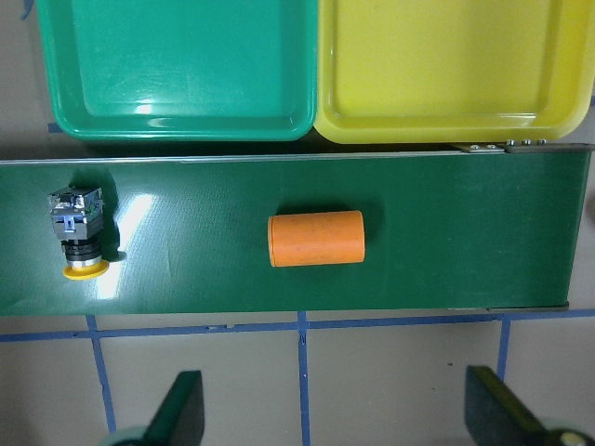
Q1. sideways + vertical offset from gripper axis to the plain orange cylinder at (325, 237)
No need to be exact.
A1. right by 1 centimeter and up by 2 centimeters

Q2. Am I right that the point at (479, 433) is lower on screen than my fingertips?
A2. yes

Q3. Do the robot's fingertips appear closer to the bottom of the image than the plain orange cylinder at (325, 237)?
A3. yes

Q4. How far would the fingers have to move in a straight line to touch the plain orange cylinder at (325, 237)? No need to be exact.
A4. roughly 21 centimeters

